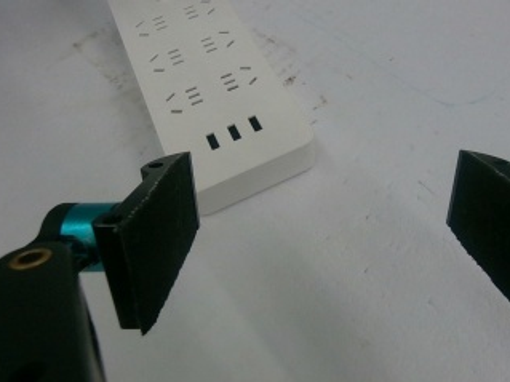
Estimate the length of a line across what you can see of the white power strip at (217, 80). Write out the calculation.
True size ≈ 8.4 cm
Endpoints: (150, 111), (265, 59)
Size in pixels = sqrt((265 - 150)^2 + (111 - 59)^2) = 126 px
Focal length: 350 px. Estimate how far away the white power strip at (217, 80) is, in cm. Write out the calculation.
Depth = focal length * true size / size in pixels = 350 * 8.4 / 126 = 23.3 cm
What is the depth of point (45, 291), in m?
0.058
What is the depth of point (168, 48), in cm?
25.0
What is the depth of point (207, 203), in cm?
20.6
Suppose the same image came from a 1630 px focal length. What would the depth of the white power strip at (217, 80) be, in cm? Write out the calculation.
Depth = focal length * true size / size in pixels = 1630 * 8.4 / 126 = 108.7 cm
